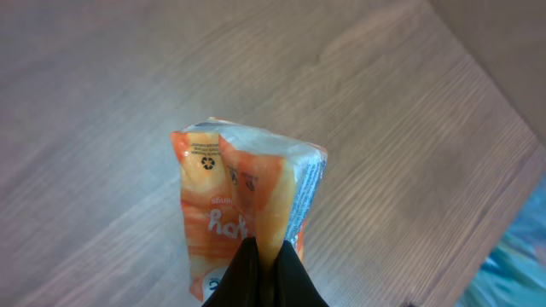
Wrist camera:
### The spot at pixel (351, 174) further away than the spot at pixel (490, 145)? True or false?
False.

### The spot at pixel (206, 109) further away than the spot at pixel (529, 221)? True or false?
False.

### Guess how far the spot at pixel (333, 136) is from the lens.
41.2 centimetres.

